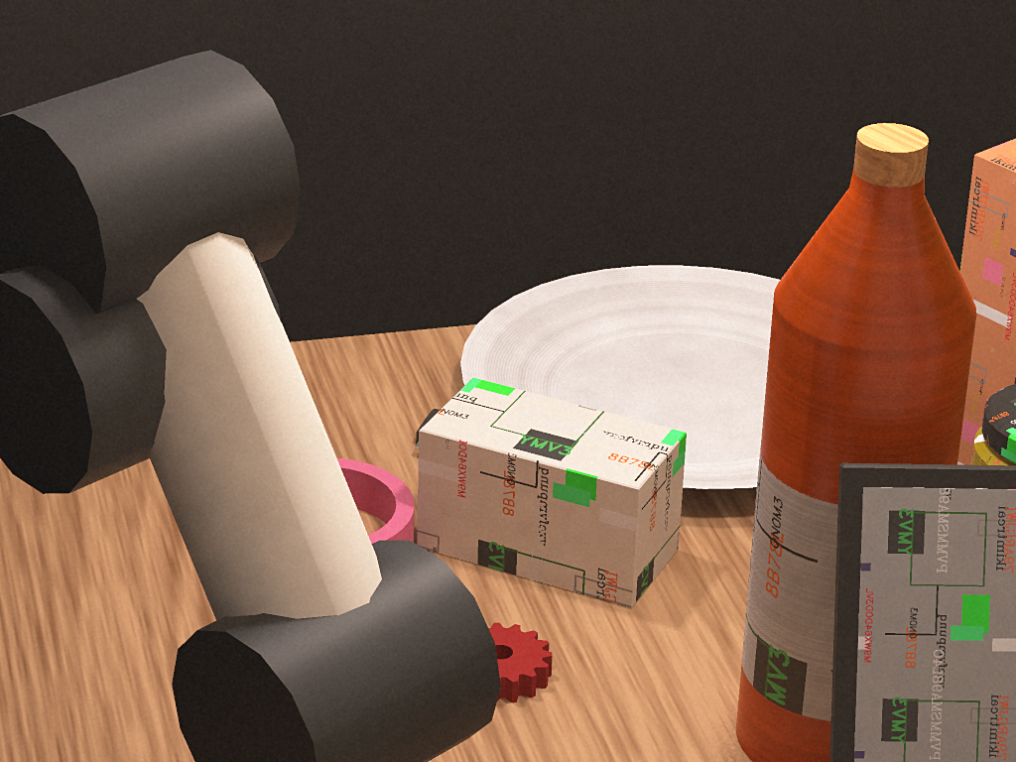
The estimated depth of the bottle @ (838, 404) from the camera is 116 cm.
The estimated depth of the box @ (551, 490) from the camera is 137 cm.
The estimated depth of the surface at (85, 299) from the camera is 94 cm.
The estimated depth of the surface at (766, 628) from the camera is 123 cm.
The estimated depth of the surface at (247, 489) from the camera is 95 cm.
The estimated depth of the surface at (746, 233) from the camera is 200 cm.
